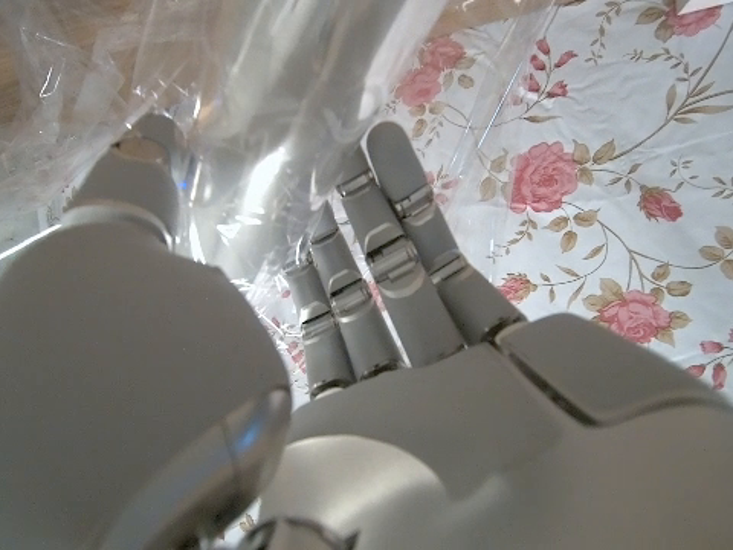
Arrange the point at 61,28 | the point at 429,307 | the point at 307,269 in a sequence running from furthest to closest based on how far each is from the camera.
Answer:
1. the point at 61,28
2. the point at 307,269
3. the point at 429,307

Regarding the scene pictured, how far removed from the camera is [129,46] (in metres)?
0.401

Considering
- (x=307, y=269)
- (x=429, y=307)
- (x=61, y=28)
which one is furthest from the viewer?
(x=61, y=28)

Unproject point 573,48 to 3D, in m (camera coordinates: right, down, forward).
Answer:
(0.251, -0.256, 0.452)

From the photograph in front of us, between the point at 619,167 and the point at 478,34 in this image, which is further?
the point at 478,34

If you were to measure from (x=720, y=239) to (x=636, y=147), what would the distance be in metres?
0.124

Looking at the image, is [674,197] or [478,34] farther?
[478,34]

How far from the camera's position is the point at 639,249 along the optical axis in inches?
16.78

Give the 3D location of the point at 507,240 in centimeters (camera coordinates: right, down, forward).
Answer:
(18.3, -4.1, 46.9)

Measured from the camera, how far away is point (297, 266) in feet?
0.451

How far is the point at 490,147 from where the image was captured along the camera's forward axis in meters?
0.474

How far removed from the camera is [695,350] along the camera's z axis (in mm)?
411

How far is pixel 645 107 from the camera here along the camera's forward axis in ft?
1.413

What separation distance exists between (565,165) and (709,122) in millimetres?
136

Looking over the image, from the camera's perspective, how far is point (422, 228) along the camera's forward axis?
115mm

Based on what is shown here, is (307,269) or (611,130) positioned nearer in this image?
(307,269)

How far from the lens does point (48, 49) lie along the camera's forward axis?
1.384 feet

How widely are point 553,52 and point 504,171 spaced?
14.2 centimetres

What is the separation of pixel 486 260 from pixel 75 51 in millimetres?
602

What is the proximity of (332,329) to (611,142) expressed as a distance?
0.463 m

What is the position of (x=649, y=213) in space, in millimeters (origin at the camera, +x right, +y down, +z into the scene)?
(321, -64, 425)

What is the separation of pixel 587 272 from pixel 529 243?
0.233 ft

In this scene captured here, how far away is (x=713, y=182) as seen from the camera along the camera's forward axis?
0.412 metres
